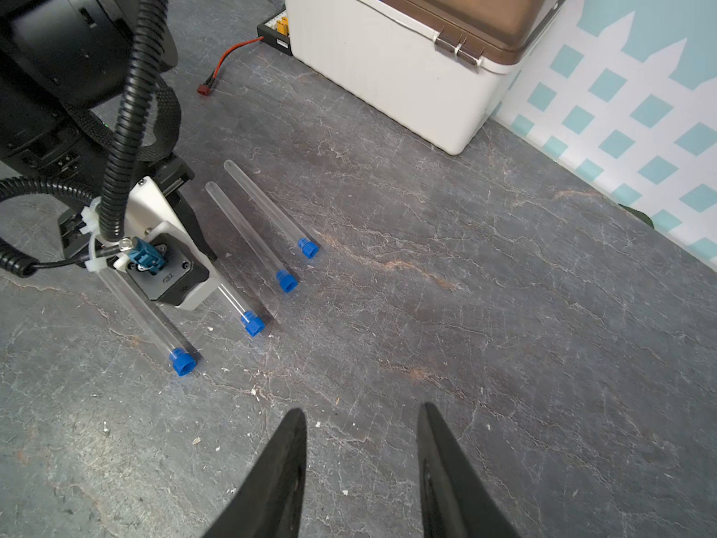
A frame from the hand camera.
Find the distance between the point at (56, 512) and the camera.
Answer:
0.227 m
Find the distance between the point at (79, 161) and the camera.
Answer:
0.198 m
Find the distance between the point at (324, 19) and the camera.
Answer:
0.393 m
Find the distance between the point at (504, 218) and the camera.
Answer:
0.397 m
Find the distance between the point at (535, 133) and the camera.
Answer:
0.493 m
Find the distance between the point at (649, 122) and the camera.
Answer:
0.396 m
